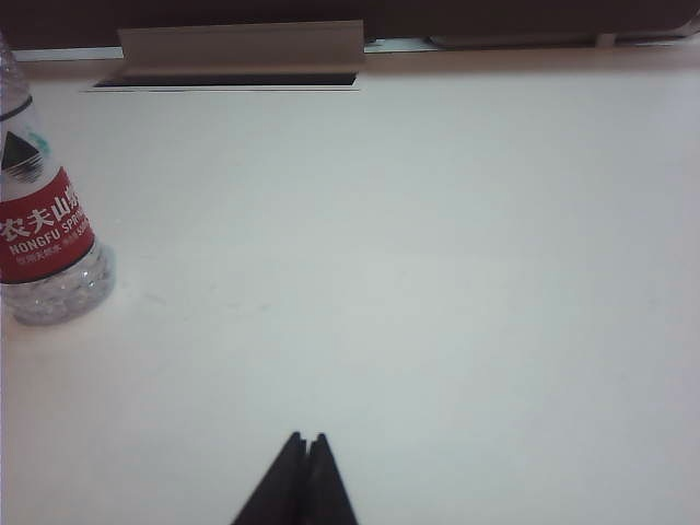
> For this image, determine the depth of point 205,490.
Approximately 213 mm
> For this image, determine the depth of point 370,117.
Approximately 543 mm
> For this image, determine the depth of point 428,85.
Approximately 608 mm
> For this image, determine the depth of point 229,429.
Approximately 237 mm
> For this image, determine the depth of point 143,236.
Approximately 382 mm
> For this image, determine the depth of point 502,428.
Approximately 227 mm
